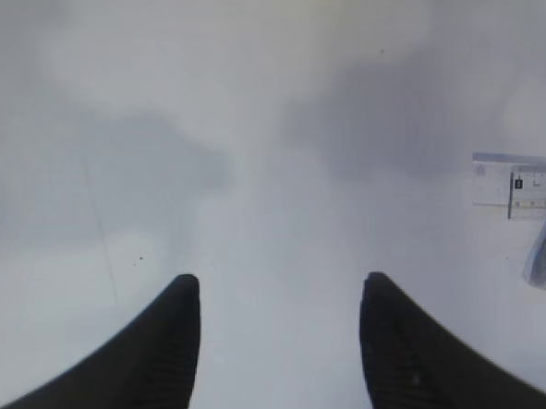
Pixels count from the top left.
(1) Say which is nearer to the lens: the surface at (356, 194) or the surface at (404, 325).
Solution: the surface at (404, 325)
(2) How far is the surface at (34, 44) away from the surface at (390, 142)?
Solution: 7.6 inches
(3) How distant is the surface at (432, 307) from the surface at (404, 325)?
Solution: 7.4 inches
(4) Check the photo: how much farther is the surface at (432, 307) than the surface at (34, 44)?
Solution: 1.5 inches
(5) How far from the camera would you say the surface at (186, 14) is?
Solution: 9.3 inches
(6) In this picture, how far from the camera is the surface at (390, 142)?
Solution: 10.1 inches
